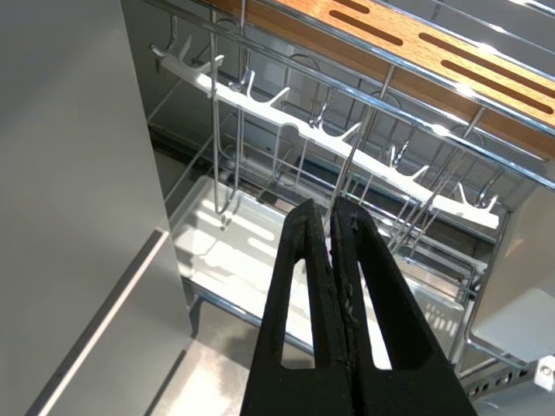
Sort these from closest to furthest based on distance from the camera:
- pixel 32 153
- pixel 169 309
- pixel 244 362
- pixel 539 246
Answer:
pixel 32 153 → pixel 539 246 → pixel 169 309 → pixel 244 362

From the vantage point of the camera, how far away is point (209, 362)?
32.50 inches

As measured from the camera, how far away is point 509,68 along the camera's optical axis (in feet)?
1.25

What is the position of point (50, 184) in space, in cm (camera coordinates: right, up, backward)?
(-12.0, 1.2, -26.7)

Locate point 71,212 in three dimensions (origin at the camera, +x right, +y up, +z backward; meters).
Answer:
(-0.123, -0.003, -0.299)

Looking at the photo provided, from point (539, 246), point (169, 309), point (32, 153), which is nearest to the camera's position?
point (32, 153)

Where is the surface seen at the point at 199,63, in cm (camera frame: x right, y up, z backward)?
(-6.9, 12.5, -44.5)

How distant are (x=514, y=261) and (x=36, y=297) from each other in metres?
0.36

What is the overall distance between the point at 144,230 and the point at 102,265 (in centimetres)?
5.5

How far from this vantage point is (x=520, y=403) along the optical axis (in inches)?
19.86

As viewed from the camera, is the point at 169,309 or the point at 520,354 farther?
the point at 169,309

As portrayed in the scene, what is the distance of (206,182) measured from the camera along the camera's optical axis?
0.77 meters

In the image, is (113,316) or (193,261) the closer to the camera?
(113,316)

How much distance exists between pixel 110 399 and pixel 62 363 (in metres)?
0.15

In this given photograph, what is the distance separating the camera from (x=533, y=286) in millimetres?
342

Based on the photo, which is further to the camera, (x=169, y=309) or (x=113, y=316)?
(x=169, y=309)

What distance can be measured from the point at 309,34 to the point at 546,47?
1.025ft

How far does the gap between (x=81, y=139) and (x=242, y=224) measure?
477mm

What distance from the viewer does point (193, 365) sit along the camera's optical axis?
0.82 m

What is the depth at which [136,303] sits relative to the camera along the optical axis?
0.46m

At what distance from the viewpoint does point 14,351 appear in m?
0.30

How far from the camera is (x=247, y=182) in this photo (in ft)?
2.61

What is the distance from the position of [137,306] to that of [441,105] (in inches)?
12.58
